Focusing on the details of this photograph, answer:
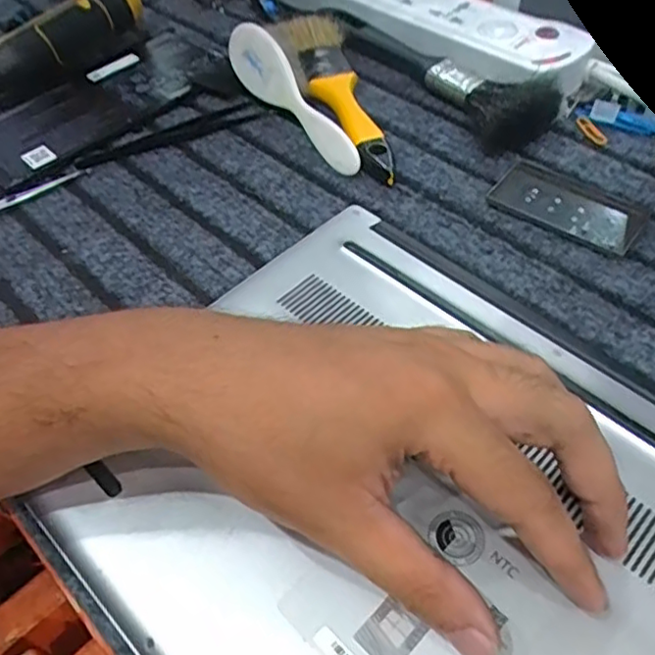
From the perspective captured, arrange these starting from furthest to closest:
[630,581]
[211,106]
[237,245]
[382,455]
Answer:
[211,106], [237,245], [630,581], [382,455]

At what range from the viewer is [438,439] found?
0.593ft

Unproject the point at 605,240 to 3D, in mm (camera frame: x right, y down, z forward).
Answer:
(149, -47, 340)

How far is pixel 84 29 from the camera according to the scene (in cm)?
45.6

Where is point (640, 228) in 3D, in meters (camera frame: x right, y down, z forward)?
(0.171, -0.054, 0.345)

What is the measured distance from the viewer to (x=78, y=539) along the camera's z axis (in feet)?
0.758

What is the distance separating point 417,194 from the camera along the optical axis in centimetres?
37.1

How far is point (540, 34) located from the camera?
42.0 cm

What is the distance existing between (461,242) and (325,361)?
176 millimetres

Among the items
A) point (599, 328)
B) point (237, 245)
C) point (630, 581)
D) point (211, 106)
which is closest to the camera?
point (630, 581)

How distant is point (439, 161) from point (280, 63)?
4.78 inches

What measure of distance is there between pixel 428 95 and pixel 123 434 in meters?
0.330

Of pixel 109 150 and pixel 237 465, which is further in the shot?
pixel 109 150

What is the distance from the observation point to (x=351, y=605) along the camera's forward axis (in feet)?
0.695

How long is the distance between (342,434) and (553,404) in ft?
0.220

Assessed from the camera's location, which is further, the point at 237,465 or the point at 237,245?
the point at 237,245

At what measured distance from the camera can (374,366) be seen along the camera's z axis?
18.8 cm

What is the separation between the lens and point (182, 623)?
0.213 meters

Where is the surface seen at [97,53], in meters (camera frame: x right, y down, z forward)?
(-0.169, -0.201, 0.465)

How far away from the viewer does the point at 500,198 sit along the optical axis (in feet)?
1.201

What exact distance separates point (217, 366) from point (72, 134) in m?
0.293

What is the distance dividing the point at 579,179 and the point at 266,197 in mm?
187

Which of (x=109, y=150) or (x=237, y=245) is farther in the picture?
(x=109, y=150)
